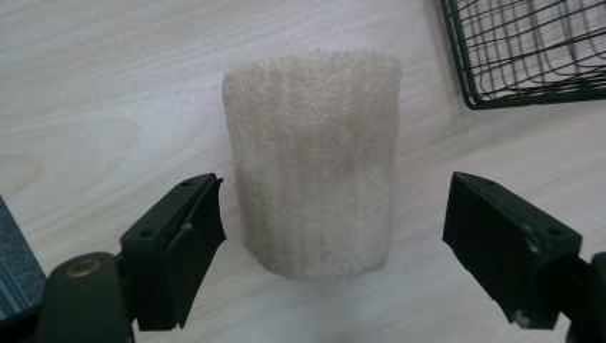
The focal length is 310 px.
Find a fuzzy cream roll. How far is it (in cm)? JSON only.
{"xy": [310, 103], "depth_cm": 9.0}
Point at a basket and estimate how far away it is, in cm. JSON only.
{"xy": [529, 43], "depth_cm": 15.9}
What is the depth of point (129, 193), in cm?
15.2
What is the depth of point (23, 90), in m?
0.140
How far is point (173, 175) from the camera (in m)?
0.153
